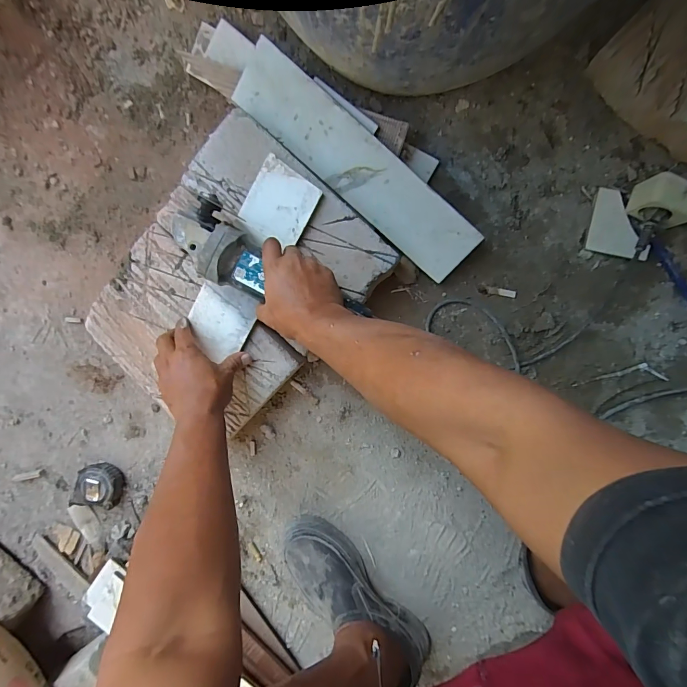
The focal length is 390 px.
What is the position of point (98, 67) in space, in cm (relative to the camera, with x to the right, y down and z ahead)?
(-37.4, -42.1, 59.8)

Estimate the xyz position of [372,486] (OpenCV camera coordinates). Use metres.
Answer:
(0.046, 0.226, 0.618)

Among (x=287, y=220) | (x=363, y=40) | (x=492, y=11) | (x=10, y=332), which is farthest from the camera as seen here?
(x=10, y=332)

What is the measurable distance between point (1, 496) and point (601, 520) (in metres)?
0.91

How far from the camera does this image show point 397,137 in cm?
53.6

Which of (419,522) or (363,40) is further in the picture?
(419,522)

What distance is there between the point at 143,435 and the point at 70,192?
0.42m

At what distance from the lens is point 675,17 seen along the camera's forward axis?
1.510 ft

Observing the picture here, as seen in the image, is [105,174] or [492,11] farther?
[105,174]

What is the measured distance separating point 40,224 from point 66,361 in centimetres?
23.1

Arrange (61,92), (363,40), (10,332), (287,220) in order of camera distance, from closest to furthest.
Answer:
(363,40) < (287,220) < (61,92) < (10,332)

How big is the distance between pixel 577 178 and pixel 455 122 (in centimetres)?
19.5

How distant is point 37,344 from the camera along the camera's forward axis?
66.7cm

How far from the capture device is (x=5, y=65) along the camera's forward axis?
584 mm

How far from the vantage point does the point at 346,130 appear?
0.53m

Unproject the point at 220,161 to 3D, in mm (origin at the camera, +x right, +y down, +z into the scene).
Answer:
(-170, -251, 540)

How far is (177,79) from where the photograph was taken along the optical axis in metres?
0.60

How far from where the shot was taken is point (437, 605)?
60.7cm

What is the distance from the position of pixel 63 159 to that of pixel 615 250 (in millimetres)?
852

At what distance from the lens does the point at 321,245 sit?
0.54 meters

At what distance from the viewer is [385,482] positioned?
61.5 cm

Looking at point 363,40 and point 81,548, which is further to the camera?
point 81,548

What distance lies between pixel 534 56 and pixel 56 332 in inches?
33.12
